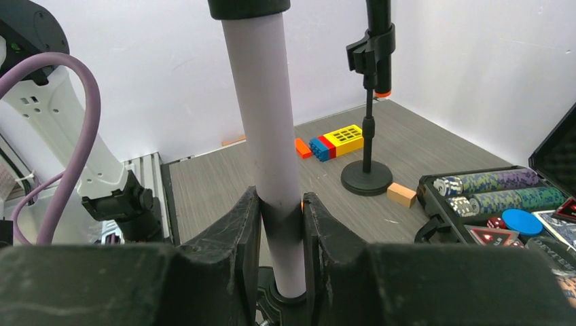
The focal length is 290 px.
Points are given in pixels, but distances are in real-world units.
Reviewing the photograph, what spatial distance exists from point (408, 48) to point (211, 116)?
1.953 feet

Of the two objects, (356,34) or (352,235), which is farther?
(356,34)

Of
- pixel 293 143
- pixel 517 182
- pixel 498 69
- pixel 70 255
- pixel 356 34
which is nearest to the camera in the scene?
pixel 70 255

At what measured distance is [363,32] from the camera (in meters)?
0.886

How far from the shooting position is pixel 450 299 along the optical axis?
0.100 feet

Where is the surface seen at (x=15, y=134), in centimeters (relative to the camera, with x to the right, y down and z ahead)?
(-64.3, -7.0, 68.1)

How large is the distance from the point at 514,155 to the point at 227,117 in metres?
0.726

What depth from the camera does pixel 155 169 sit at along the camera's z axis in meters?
0.762

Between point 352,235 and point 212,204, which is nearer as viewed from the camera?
point 352,235

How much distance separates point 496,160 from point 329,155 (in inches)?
14.63

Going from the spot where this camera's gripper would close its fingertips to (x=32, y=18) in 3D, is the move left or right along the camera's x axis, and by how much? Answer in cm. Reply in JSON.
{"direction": "left", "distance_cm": 26.9}

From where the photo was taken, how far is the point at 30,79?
330 millimetres

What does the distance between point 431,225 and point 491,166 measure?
0.940 feet

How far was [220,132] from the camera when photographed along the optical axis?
2.882 feet

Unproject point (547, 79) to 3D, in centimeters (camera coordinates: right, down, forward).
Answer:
(48.7, -15.9, 54.9)

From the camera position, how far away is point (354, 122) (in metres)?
0.852

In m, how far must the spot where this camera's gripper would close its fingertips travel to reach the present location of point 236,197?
0.513

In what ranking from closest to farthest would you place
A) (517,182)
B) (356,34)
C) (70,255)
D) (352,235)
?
(70,255) < (352,235) < (517,182) < (356,34)

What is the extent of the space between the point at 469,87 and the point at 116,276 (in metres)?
0.826

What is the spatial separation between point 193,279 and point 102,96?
81.3 cm

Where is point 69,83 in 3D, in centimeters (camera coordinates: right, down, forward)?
(-28.0, -10.3, 37.0)

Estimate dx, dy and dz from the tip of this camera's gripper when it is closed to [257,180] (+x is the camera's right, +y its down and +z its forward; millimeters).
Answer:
(-10, -10, -25)

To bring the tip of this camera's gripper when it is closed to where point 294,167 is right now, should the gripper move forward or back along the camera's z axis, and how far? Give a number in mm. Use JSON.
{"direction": "back", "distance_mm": 27}

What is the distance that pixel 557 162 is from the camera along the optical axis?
0.514m

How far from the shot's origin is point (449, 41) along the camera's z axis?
71.0cm

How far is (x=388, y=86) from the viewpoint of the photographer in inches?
21.40

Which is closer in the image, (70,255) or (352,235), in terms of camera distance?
(70,255)
